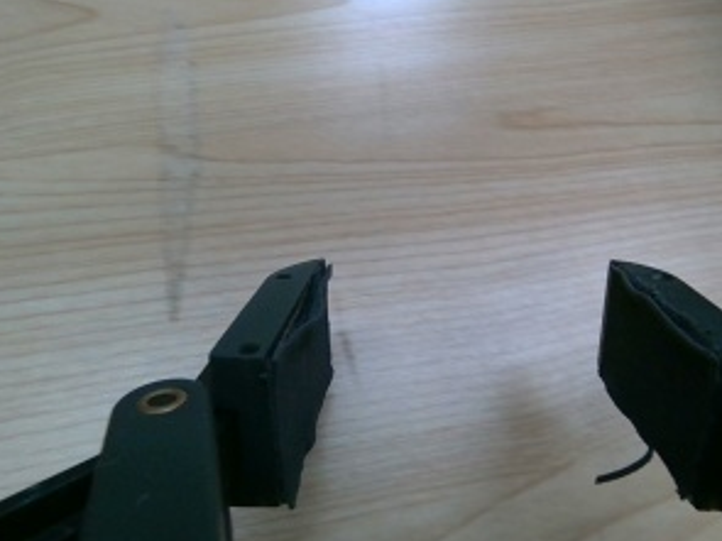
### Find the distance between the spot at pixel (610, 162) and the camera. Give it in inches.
6 in.

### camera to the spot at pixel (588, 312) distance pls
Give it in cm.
12 cm.

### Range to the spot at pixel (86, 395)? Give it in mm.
113 mm.

